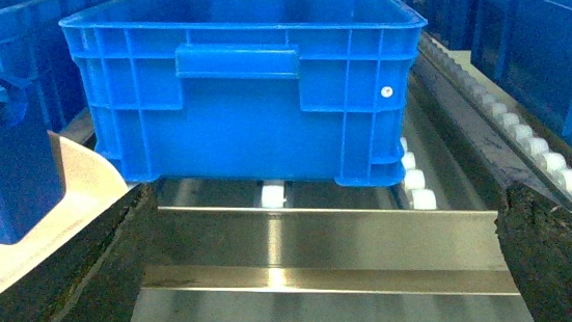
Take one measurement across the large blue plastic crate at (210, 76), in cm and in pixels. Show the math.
True span ≈ 29.5 cm
Edges: (82, 74), (406, 80)
Apparent span = √((406 - 82)² + (80 - 74)²) = 324 px
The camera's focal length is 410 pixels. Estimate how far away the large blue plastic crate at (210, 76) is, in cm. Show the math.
Distance = focal length × true span / apparent span = 410 × 29.5 / 324 = 37.3 cm
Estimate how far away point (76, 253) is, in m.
0.07
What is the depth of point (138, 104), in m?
0.38
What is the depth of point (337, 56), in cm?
35.3
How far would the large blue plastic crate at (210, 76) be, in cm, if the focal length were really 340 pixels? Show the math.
Distance = focal length × true span / apparent span = 340 × 29.5 / 324 = 31.0 cm
